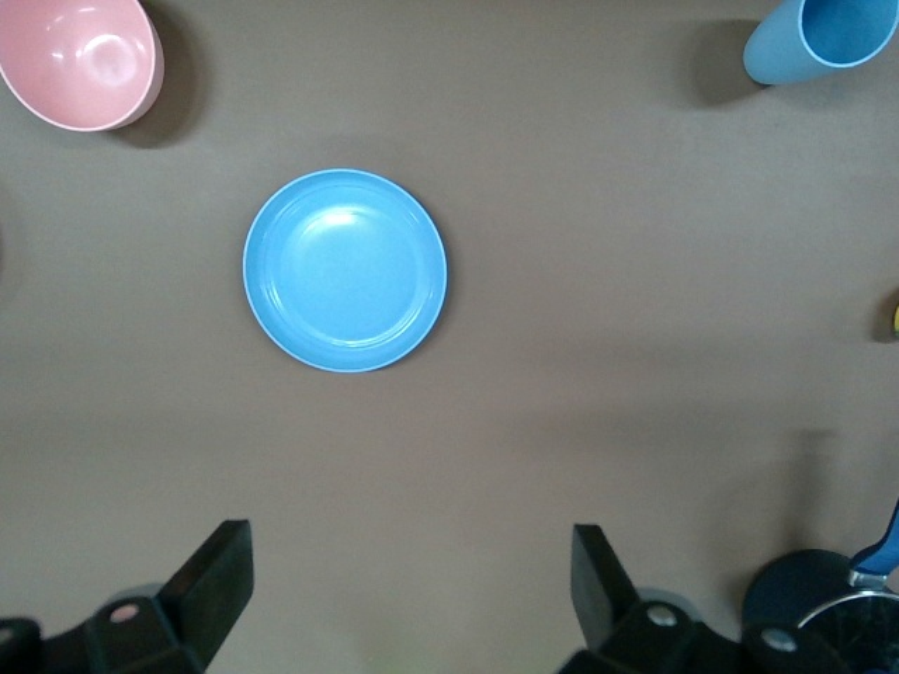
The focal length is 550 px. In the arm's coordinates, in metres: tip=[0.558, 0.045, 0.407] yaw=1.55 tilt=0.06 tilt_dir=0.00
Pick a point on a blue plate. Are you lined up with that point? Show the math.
Blue plate: at (344, 259)
Where the gripper would land: (438, 327)
Offset right in the image ≈ -0.093 m
Offset up in the image ≈ 0.072 m
Image right, in the arm's axes = (cos(yaw), sin(yaw)) = (cos(1.55), sin(1.55)) = (0.021, 1.000)
Image up, in the arm's axes = (-sin(yaw), cos(yaw)) = (-1.000, 0.021)
Move = offset right × image right + offset up × image up = -0.093 × (0.021, 1.000) + 0.072 × (-1.000, 0.021) = (-0.074, -0.091) m
Target = tip + move = (0.558, 0.045) + (-0.074, -0.091) = (0.484, -0.046) m
Distance to move = √((-0.074)² + (-0.091)²) = 0.117 m
Lined up (within 0.02 m)? 0.117 ≥ 0.02, so no
